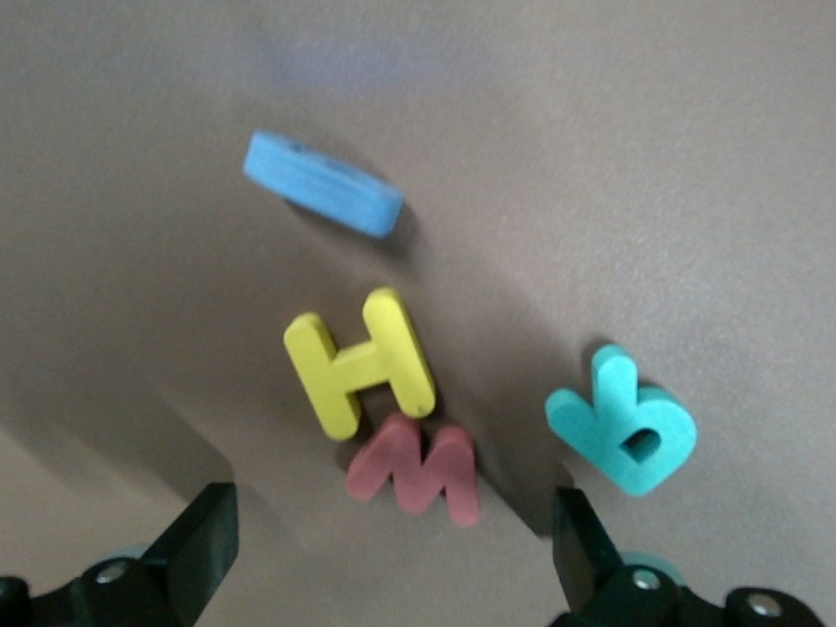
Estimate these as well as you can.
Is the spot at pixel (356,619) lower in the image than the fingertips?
yes

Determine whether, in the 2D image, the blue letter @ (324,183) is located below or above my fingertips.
above

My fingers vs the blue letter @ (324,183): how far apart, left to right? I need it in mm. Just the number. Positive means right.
-9

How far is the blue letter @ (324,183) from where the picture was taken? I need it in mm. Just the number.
100

